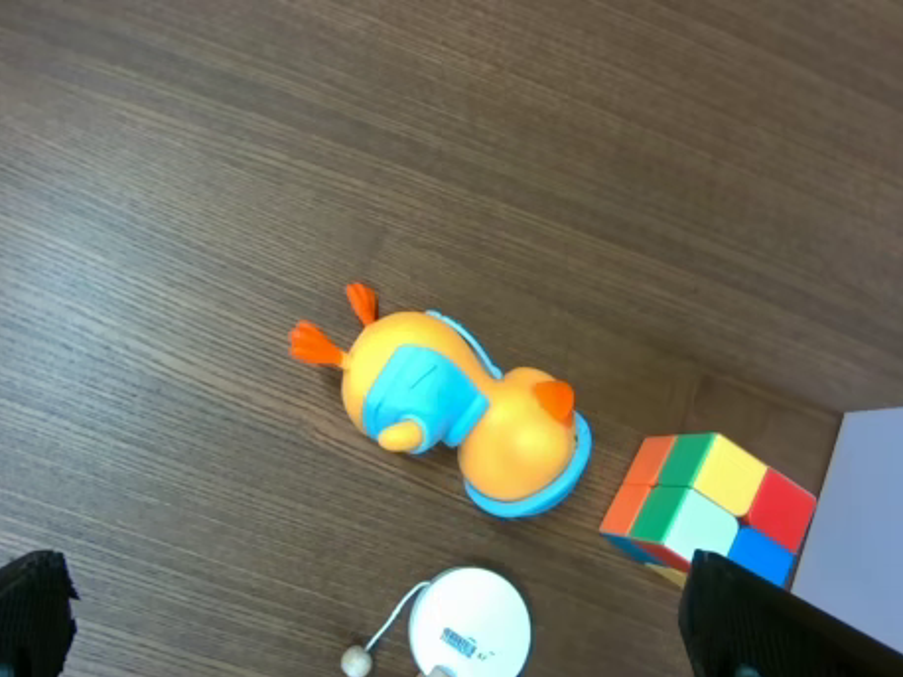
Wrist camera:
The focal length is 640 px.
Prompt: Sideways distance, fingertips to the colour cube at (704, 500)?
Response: 12.2 cm to the right.

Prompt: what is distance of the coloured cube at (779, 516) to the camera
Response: Approximately 24.1 cm.

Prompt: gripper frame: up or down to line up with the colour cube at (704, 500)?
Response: Down.

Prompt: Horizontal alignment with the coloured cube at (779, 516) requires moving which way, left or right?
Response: Right.

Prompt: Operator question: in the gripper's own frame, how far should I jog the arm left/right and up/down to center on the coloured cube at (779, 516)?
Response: 15.3 cm to the right, 8.8 cm down.

